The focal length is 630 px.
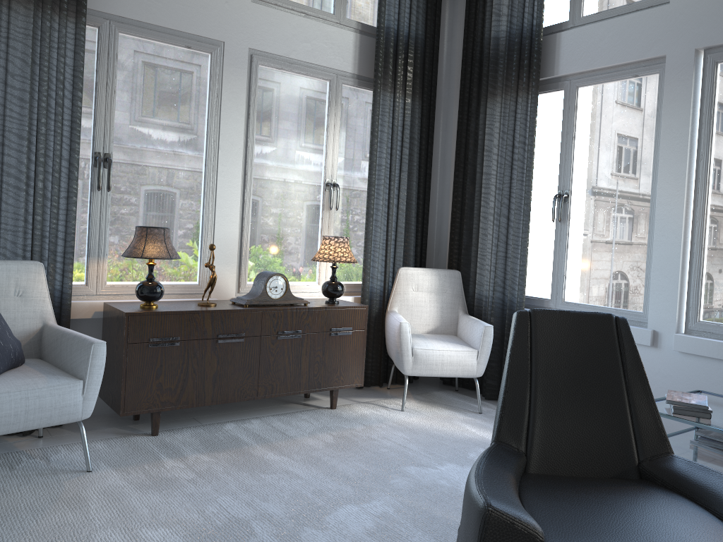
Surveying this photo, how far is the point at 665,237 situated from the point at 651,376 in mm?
749

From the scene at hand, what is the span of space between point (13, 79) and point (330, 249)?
1777 millimetres

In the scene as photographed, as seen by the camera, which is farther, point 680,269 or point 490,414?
point 490,414

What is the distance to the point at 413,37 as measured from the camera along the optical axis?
4263mm

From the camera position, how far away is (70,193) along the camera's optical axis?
9.92 feet

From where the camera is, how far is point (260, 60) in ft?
12.2

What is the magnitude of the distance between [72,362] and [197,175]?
1341mm

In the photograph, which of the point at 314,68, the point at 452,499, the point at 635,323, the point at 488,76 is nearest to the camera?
the point at 452,499

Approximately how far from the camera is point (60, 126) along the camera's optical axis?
2.99 metres

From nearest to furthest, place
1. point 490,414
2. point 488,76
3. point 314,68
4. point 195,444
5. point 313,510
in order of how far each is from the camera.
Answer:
point 313,510 < point 195,444 < point 490,414 < point 314,68 < point 488,76

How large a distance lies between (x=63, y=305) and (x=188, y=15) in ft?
5.57

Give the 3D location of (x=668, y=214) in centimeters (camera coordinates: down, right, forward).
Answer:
(-17, 163, 331)

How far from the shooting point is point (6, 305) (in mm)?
2747

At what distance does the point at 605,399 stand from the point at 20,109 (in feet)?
8.97

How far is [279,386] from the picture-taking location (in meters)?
3.37

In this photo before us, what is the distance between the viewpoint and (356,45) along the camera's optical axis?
13.6 feet

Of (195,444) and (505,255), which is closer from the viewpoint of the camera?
(195,444)

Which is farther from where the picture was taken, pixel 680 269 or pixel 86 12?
pixel 680 269

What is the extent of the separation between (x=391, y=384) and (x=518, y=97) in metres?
2.10

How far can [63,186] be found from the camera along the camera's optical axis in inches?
120

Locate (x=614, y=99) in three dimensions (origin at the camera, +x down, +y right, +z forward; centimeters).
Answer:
(-86, 148, 365)

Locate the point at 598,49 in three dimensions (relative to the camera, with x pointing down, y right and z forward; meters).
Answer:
(-1.15, 1.39, 3.68)

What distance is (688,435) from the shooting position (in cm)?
271
